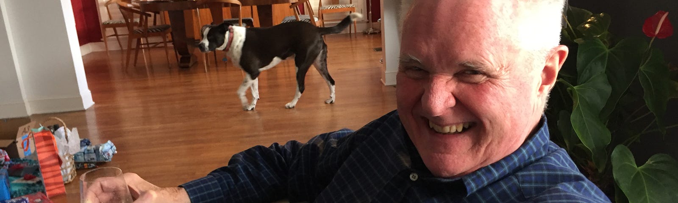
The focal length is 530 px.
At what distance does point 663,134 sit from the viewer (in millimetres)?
1777

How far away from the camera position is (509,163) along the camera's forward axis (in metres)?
0.95

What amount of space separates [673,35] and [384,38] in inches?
107

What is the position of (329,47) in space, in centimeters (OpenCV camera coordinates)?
(-13, -74, 714)

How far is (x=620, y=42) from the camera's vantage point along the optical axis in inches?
70.8

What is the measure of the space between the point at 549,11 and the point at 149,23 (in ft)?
26.8

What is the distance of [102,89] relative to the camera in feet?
16.4

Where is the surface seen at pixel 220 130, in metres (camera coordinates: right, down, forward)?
(-0.79, 0.19, 3.51)

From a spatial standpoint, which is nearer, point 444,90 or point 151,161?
point 444,90

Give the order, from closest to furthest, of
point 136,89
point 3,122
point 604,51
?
point 604,51 → point 3,122 → point 136,89

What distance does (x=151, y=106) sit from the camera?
13.9 ft

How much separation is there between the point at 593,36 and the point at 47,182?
2.45m

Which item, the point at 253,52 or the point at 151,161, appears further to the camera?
the point at 253,52

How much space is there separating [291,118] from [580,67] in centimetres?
224

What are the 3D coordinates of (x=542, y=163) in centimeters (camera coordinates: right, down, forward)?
(37, 11, 96)

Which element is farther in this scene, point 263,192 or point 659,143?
point 659,143

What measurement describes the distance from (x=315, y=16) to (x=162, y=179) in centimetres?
633

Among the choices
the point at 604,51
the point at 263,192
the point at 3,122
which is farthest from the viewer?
the point at 3,122

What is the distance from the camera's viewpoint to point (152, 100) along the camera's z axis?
4453 millimetres

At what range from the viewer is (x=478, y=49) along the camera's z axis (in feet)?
2.75

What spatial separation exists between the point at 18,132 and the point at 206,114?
4.50ft

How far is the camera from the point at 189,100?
14.3 feet

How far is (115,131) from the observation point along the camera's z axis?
3605 millimetres
